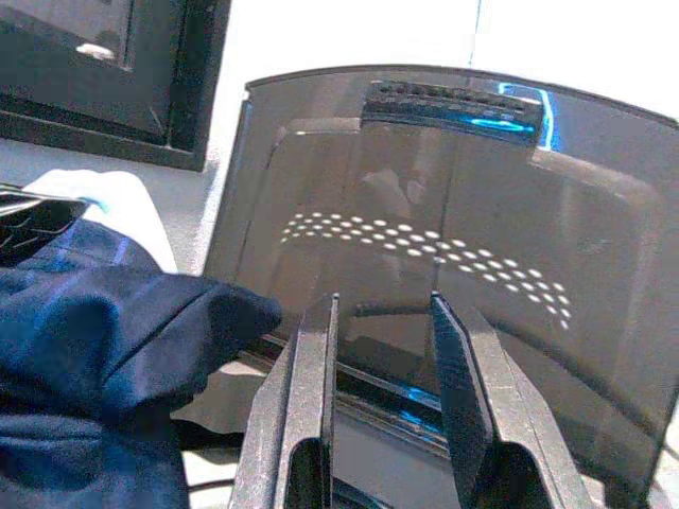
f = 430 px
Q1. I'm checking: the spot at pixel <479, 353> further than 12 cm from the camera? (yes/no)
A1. No.

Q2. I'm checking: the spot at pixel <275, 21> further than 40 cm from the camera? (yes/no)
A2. Yes.

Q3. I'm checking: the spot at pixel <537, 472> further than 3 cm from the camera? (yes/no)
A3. Yes.

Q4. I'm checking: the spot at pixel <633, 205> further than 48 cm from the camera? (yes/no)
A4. No.

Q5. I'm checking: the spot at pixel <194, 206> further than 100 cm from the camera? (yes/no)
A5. No.

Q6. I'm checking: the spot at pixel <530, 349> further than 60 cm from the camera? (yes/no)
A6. No.

